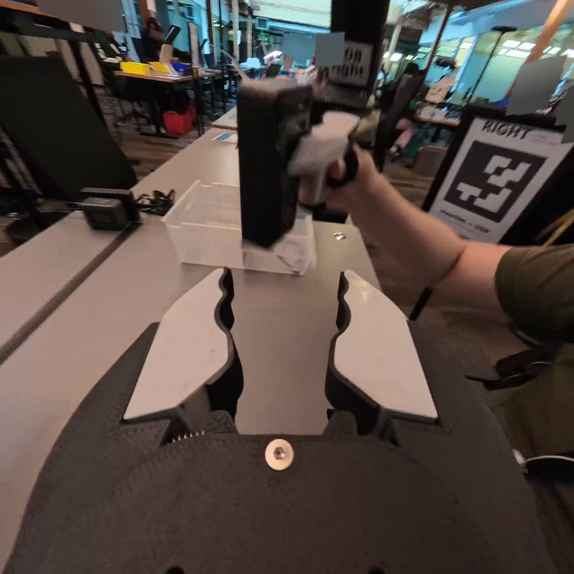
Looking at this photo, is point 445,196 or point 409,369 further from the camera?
point 445,196

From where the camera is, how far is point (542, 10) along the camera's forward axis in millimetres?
3901

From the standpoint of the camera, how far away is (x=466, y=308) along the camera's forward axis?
158.9 cm

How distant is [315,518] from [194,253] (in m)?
0.50

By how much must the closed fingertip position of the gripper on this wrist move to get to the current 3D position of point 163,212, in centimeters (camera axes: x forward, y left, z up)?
(50.4, 33.0, 19.1)

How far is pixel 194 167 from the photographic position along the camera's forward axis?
1.02 metres

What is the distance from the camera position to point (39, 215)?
1555mm

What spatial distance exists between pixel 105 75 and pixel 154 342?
16.429 ft

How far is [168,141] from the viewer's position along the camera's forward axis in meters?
3.56

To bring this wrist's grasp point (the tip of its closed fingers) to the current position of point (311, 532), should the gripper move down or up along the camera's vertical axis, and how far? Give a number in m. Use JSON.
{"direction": "down", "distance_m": 0.050}

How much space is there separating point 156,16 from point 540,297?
6.95 metres

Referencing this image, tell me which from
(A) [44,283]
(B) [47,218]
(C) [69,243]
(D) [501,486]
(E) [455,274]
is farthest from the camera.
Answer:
(B) [47,218]

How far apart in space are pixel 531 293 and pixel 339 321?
346 millimetres

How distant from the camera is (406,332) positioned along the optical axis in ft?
0.28

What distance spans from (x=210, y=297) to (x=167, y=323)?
0.02 metres

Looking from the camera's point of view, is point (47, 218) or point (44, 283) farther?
point (47, 218)

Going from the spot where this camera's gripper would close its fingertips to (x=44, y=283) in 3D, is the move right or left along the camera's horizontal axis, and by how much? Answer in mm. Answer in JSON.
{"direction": "left", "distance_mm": 429}

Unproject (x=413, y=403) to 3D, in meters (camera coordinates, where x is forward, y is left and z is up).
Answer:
(0.063, -0.033, -0.031)

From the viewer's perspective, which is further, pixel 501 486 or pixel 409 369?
pixel 409 369

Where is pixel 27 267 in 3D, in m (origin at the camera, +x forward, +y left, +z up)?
(0.452, 0.488, 0.037)

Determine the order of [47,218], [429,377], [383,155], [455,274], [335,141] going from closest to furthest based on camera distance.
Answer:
1. [429,377]
2. [335,141]
3. [455,274]
4. [47,218]
5. [383,155]

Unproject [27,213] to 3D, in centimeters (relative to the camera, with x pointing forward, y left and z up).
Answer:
(178.4, 192.4, 54.6)

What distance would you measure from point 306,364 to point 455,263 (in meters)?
0.28

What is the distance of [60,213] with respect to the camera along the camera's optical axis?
1.70 metres

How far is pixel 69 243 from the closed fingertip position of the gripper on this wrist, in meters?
0.60

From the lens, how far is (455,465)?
0.169 ft

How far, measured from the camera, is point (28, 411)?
0.924 ft
